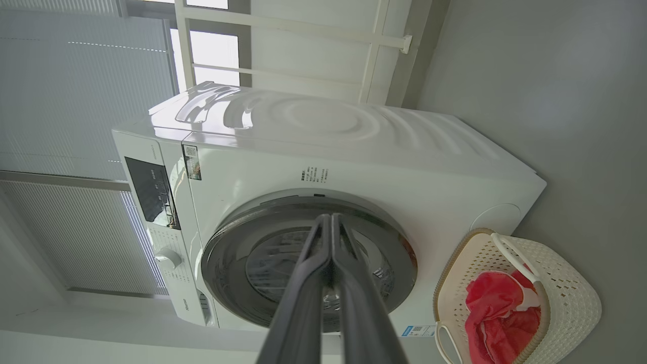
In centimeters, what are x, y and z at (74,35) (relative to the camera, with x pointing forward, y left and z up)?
(114.7, 121.5, 70.6)

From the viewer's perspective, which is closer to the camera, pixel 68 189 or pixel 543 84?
pixel 543 84

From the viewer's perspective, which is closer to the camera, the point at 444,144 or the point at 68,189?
the point at 444,144

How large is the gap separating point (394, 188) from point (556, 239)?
0.922 ft

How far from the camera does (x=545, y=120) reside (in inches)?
16.80

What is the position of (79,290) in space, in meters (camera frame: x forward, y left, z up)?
(2.016, 2.077, -0.964)

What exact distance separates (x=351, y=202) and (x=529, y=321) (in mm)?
327

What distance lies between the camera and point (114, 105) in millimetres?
1327

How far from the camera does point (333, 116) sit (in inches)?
21.93

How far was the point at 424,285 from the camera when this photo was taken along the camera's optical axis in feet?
1.741

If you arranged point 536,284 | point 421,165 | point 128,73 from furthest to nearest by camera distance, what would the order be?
point 128,73, point 421,165, point 536,284

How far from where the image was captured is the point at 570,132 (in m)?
0.377

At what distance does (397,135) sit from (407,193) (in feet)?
0.461

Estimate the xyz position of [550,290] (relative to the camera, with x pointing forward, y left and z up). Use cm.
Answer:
(30.4, -29.5, -14.4)

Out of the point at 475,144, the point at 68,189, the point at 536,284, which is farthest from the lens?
the point at 68,189

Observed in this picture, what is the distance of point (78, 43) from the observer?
1167 mm

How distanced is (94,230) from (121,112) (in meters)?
0.985

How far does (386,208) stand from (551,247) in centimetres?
28.3

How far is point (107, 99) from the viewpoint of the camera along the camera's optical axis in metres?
1.309

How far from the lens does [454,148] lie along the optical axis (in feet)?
1.574

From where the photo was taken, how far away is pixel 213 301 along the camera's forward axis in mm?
551

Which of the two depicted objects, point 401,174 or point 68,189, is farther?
point 68,189

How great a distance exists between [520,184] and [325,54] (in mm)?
930
